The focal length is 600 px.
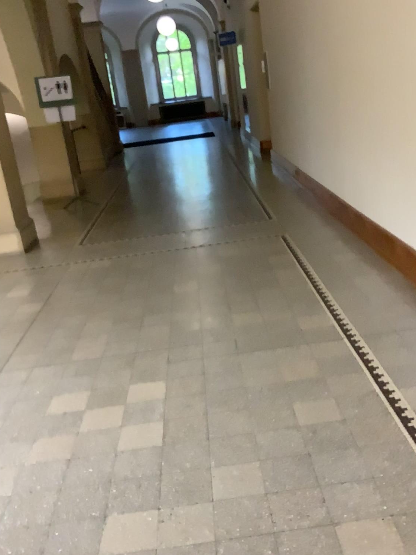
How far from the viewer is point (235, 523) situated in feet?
6.85

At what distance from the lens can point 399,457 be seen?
2.31m

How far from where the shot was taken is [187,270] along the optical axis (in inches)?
193

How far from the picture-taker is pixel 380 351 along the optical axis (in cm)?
314

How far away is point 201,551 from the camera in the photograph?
1.99 metres

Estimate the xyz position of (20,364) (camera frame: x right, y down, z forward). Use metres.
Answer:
(-1.11, 0.52, 3.60)

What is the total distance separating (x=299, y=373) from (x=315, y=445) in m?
0.63

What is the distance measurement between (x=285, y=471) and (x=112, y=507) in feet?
2.18

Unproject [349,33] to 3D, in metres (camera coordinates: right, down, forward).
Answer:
(1.15, -1.98, 4.78)

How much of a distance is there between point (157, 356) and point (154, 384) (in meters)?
0.34

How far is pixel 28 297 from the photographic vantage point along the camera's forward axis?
4802 mm

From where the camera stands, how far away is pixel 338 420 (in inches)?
102

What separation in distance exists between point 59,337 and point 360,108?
114 inches

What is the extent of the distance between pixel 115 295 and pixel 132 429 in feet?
6.33

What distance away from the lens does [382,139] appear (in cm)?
430

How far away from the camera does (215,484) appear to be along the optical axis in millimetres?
2304

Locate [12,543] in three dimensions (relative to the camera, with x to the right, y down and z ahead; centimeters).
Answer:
(-69, 94, 215)

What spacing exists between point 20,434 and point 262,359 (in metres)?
1.28
